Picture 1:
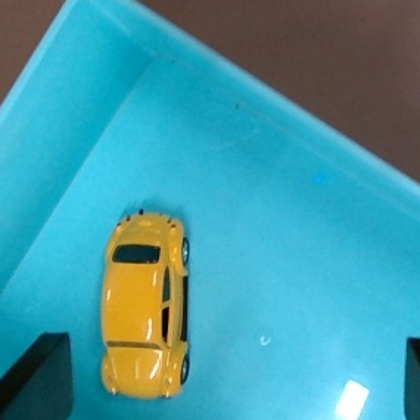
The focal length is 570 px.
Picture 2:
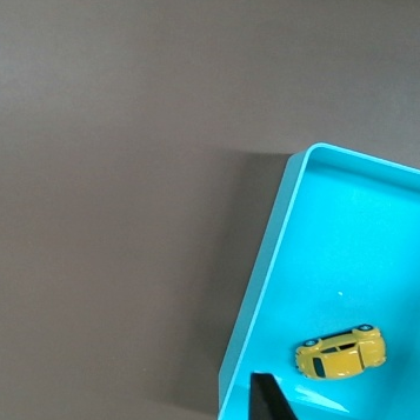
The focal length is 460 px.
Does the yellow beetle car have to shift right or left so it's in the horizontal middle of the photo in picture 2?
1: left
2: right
1
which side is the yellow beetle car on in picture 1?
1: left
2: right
1
